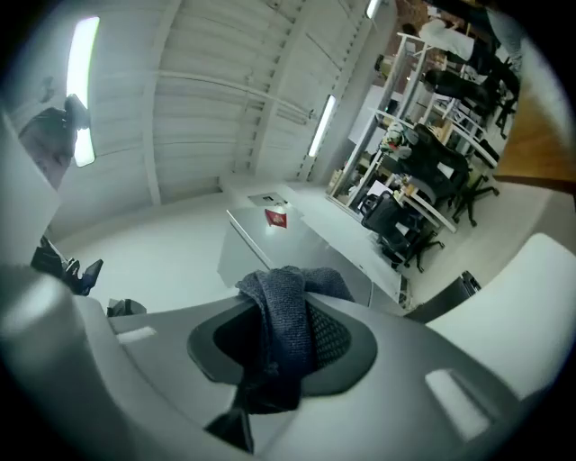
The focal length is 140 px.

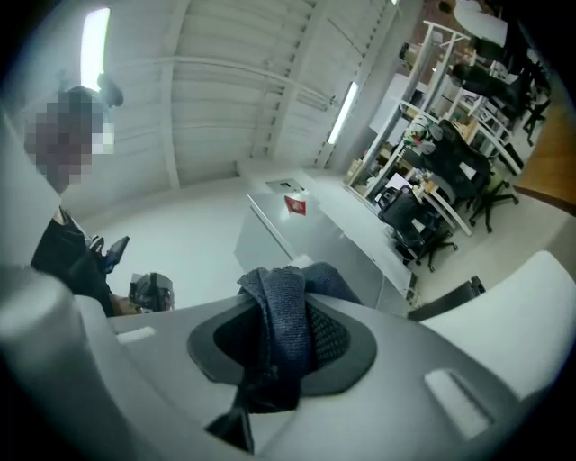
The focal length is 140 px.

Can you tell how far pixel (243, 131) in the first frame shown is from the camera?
Pixel (243, 131) in the first frame shown lies at roughly 1.4 meters from the camera.

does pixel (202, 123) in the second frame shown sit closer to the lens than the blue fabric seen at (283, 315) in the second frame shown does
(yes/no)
No

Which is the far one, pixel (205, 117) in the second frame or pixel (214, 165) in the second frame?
Of pixel (205, 117) in the second frame and pixel (214, 165) in the second frame, the one sitting further away is pixel (214, 165) in the second frame.

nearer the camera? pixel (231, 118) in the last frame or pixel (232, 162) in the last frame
Comparing how far pixel (231, 118) in the last frame and pixel (232, 162) in the last frame are from the camera, the nearer is pixel (231, 118) in the last frame.

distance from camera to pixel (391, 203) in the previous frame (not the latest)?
The scene depth at pixel (391, 203) in the previous frame (not the latest) is 1.2 meters.

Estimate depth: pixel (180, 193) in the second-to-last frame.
From the look of it, pixel (180, 193) in the second-to-last frame is 1.4 meters from the camera.

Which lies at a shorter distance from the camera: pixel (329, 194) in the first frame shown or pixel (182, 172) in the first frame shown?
Depth-wise, of pixel (329, 194) in the first frame shown and pixel (182, 172) in the first frame shown, the nearer is pixel (182, 172) in the first frame shown.

